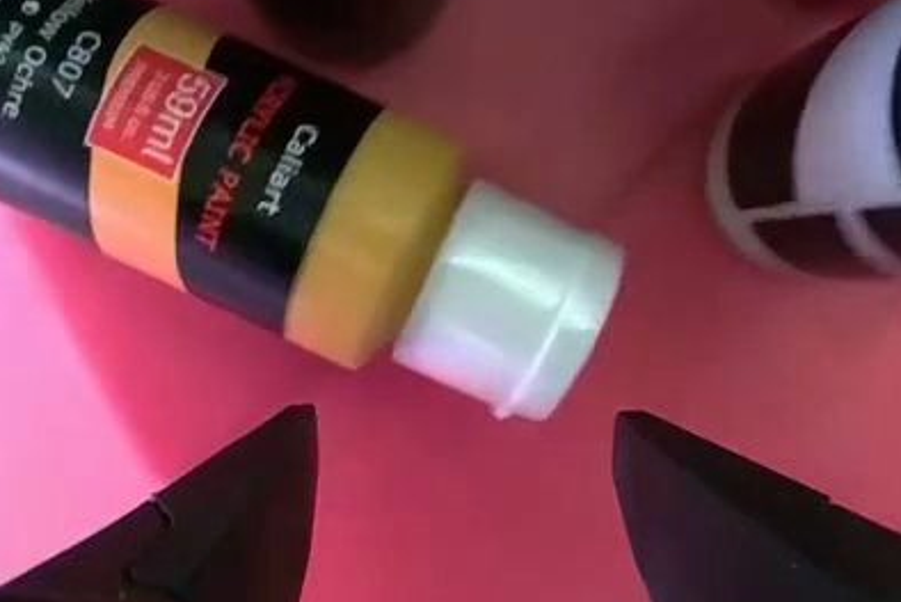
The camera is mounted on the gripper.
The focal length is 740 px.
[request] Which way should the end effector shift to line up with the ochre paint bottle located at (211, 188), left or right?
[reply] Left
